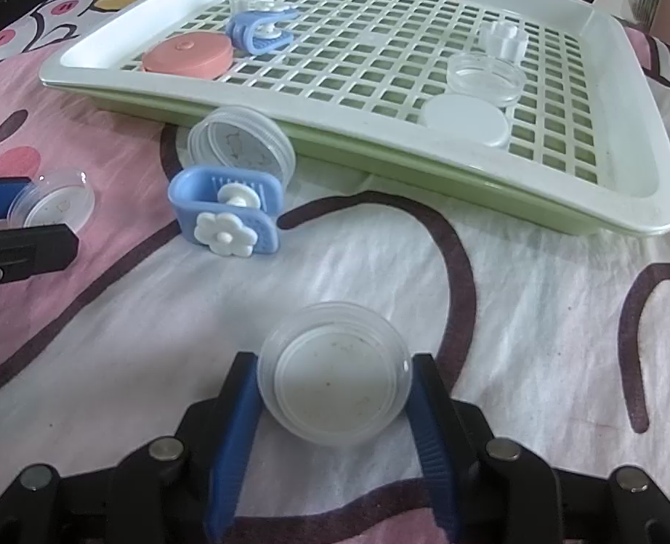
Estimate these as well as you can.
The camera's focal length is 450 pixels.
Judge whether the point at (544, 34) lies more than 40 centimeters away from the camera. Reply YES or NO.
NO
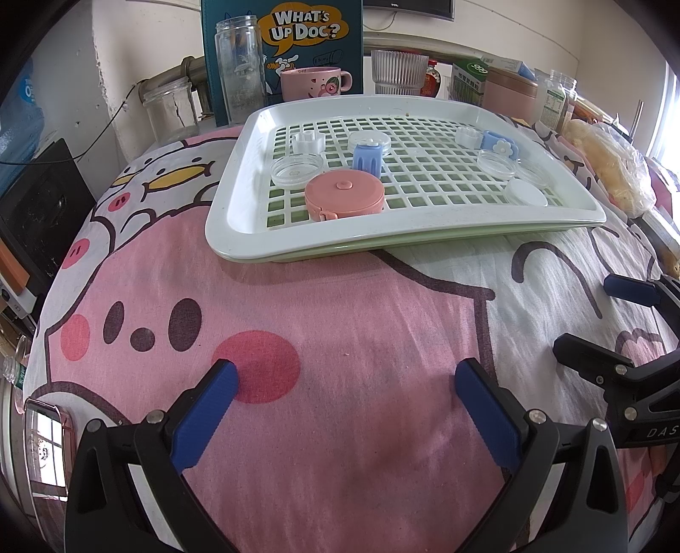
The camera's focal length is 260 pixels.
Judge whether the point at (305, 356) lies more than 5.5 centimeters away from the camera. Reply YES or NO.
YES
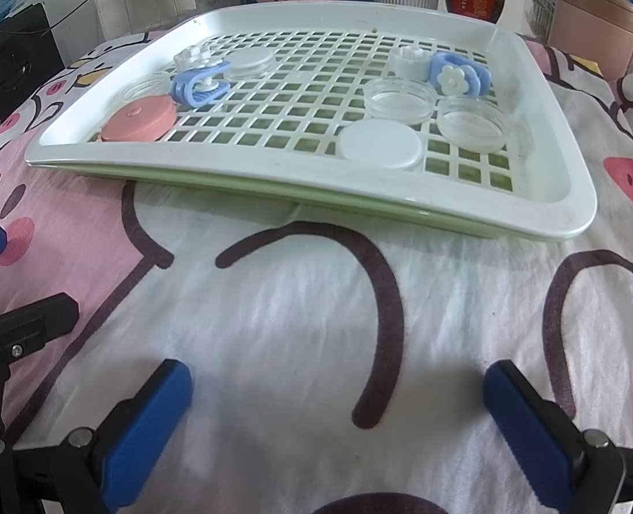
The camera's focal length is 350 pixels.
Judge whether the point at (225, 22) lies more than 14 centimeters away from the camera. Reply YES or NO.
YES
